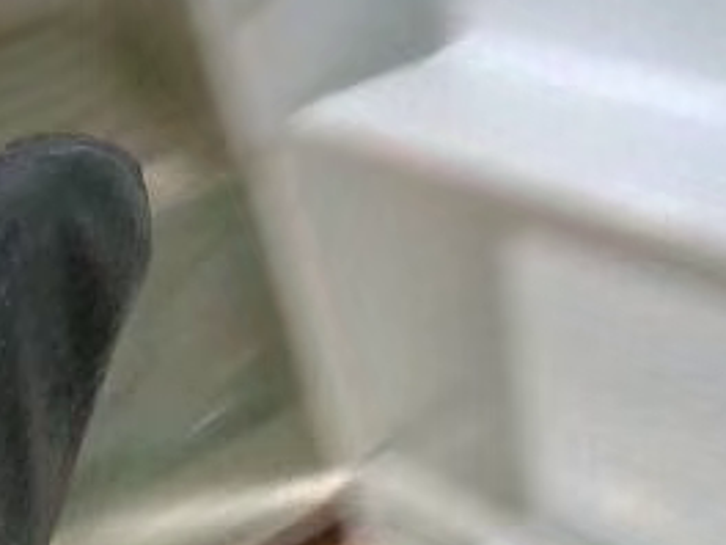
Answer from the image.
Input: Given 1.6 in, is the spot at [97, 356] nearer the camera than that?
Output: No.
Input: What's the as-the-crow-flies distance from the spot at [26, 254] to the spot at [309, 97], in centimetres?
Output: 36.8 cm.
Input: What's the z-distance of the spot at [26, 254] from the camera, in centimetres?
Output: 7.7 cm.
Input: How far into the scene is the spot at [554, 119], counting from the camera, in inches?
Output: 15.2 in.
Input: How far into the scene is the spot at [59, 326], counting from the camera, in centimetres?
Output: 8.6 cm.
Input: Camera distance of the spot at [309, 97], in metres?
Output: 0.438 m.
